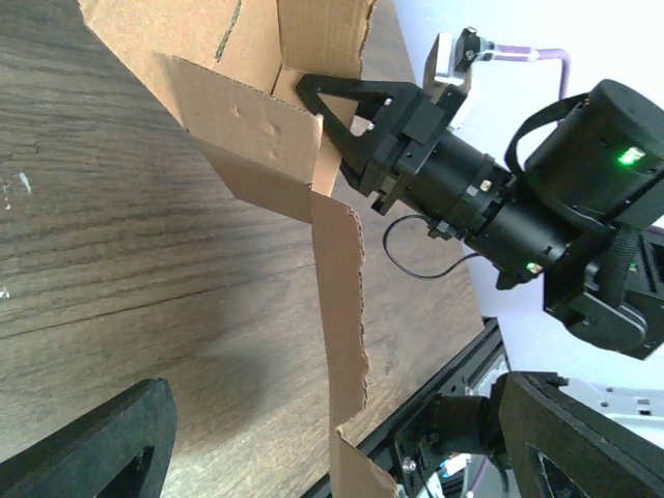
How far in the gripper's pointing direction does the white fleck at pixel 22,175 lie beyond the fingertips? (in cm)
The white fleck at pixel 22,175: 15.0 centimeters.

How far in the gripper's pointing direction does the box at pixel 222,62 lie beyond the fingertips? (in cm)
The box at pixel 222,62: 12.9 centimeters.

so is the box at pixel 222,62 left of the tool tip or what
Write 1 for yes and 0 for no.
1

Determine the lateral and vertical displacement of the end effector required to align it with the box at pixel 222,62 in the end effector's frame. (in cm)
The gripper should go 5.2 centimeters left and 7.3 centimeters up.

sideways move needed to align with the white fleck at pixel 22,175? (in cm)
It comes to 17.6 centimeters left.

